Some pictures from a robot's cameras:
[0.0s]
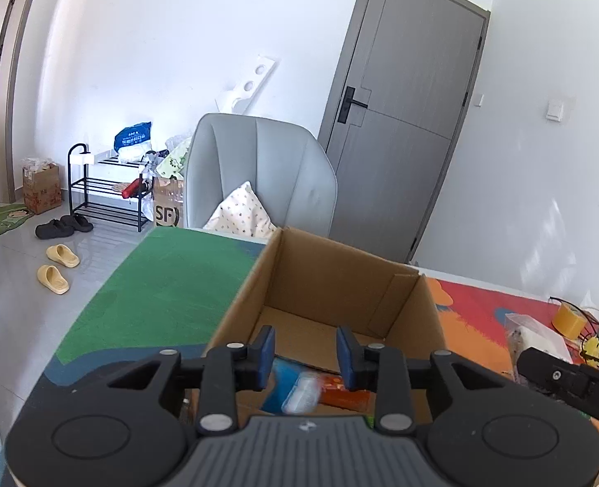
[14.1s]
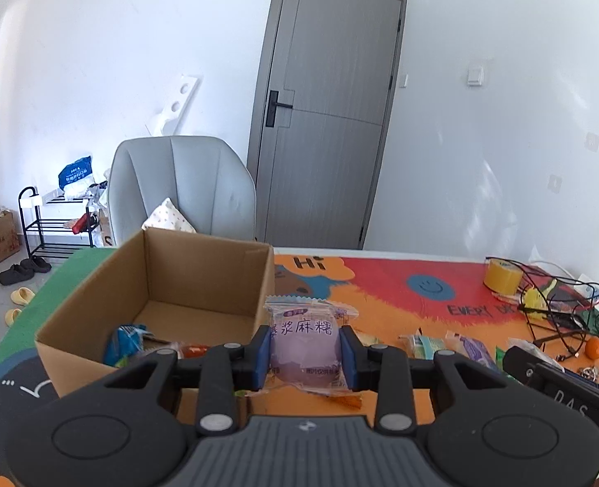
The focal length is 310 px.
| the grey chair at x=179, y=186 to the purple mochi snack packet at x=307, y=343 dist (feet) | 3 |
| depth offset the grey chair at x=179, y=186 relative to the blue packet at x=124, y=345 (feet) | 2 |
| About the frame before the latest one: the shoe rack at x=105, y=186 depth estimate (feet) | 6 |
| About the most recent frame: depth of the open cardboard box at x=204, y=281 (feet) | 1 |
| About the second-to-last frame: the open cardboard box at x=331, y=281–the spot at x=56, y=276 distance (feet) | 5 |
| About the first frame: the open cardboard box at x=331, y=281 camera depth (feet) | 1 |
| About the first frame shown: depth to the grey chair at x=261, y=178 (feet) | 3 |
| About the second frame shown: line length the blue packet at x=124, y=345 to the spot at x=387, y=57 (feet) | 7 |
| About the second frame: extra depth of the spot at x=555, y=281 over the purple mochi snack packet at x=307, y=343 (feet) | 1 |
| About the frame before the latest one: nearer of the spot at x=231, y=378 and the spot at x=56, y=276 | spot at x=231, y=378 |
